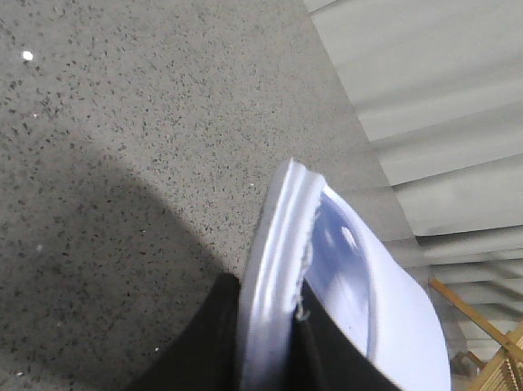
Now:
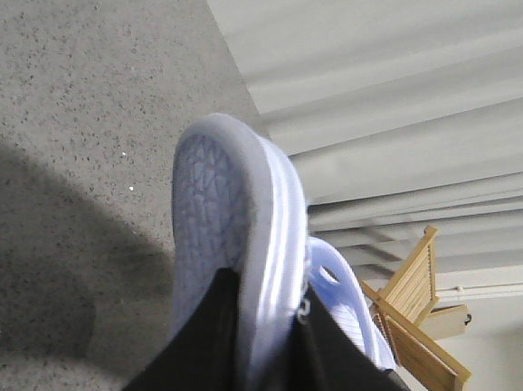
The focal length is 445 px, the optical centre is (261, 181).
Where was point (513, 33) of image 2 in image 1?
out of view
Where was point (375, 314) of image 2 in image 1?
[505, 360]
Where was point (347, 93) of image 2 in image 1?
[467, 117]
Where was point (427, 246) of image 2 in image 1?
out of view
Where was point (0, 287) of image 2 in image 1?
[157, 308]
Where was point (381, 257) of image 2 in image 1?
[507, 296]
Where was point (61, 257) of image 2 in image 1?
[203, 282]
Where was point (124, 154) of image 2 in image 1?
[252, 185]
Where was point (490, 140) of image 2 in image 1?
out of view
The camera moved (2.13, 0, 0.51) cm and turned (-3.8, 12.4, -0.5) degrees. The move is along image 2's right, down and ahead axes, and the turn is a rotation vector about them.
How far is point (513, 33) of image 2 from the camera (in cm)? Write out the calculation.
Match in image 1: out of view, so can't triangulate
Estimated depth ~ 61.3 cm
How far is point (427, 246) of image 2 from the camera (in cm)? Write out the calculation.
Match in image 1: out of view, so can't triangulate
Estimated depth ~ 99.0 cm
